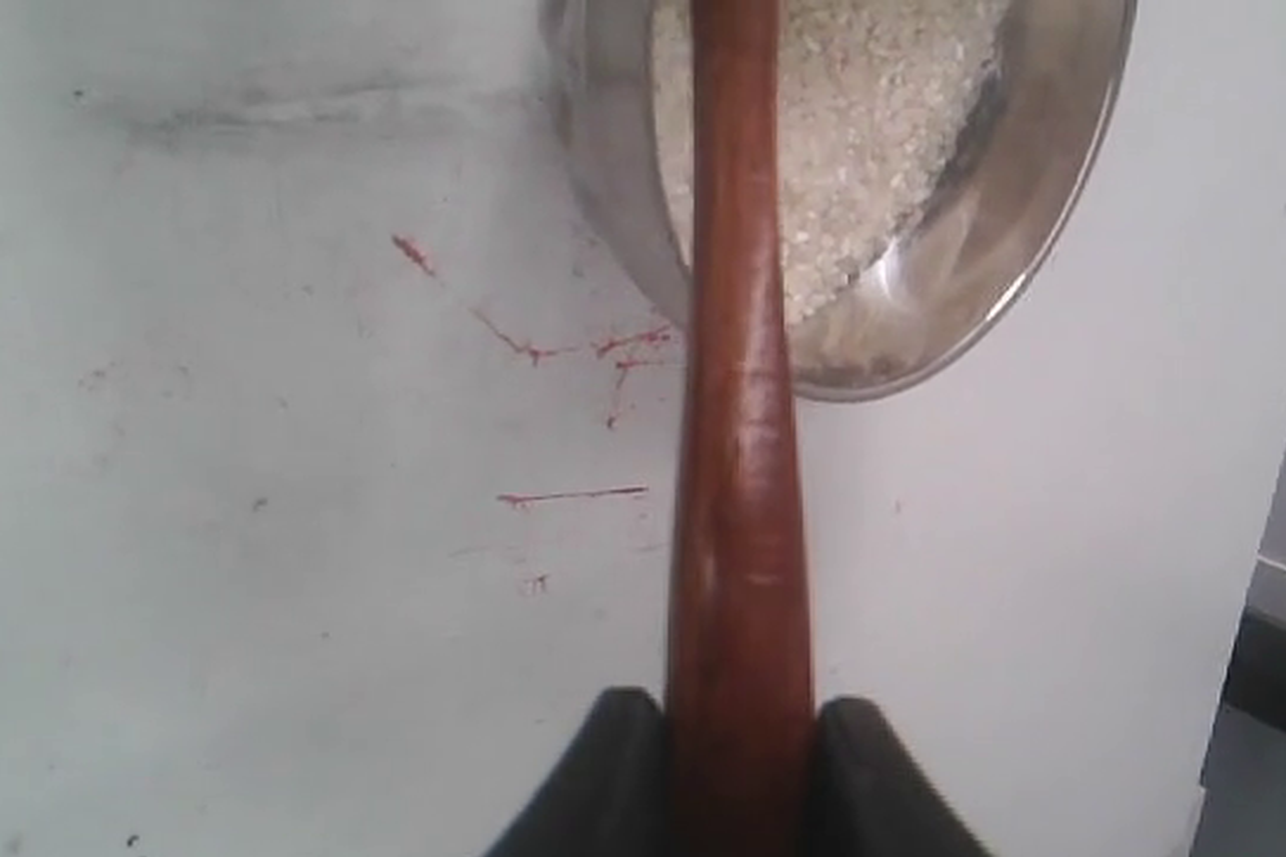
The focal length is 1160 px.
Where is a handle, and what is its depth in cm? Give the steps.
Pixel: (737, 652)
Opposite edges: (678, 506), (801, 506)
Size in the image = 801 - 678 = 123 px
Real size ≈ 1.2 cm
Distance = focal length · real size / size in the image = 1160 · 1.2 / 123 = 11.3 cm
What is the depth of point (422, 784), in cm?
29.1
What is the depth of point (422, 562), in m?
0.270
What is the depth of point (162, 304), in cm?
21.5
